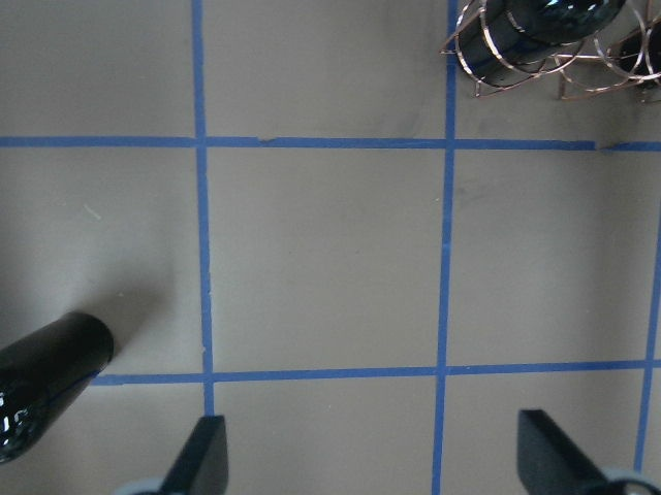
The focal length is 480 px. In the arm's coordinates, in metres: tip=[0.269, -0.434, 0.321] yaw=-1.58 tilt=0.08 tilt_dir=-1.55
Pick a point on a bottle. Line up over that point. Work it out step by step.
Bottle: at (46, 368)
Where the gripper would land: (321, 276)
Gap right in the picture ≈ -0.214 m
Gap up in the picture ≈ -0.048 m
Picture right, in the arm's axes = (cos(yaw), sin(yaw)) = (cos(-1.58), sin(-1.58)) = (-0.009, -1.000)
Picture up, in the arm's axes = (-sin(yaw), cos(yaw)) = (1.000, -0.009)
Move = gap right × picture right + gap up × picture up = -0.214 × (-0.009, -1.000) + (-0.048) × (1.000, -0.009) = (-0.046, 0.214) m
Target = tip + move = (0.269, -0.434) + (-0.046, 0.214) = (0.223, -0.220) m
Length of the move = √((-0.046)² + 0.214²) = 0.219 m
Already lined up (within 0.02 m)? 0.219 ≥ 0.02, so no
